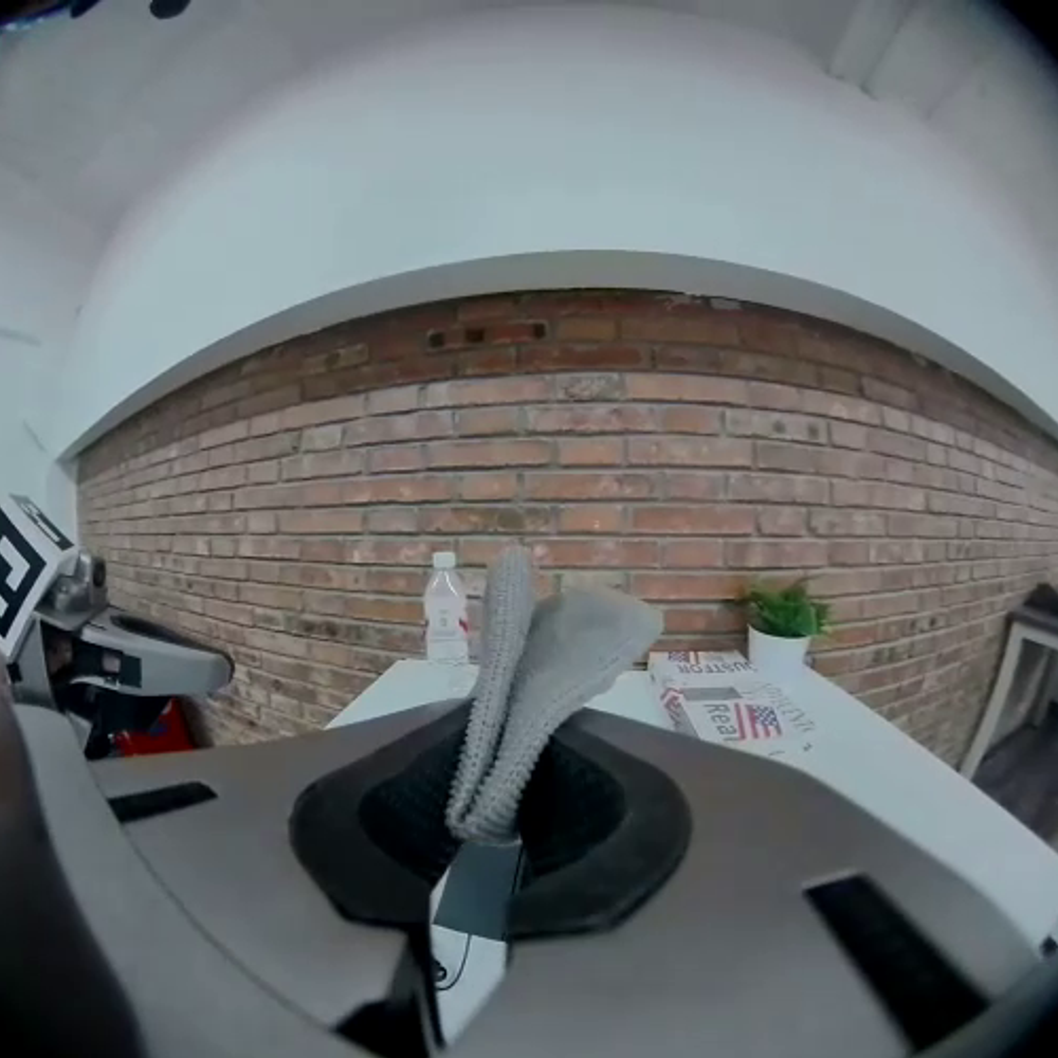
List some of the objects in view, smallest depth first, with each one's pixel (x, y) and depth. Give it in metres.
- folded newspaper: [712, 697]; 0.369 m
- green potted plant: [783, 621]; 0.388 m
- clear plastic bottle: [445, 612]; 0.446 m

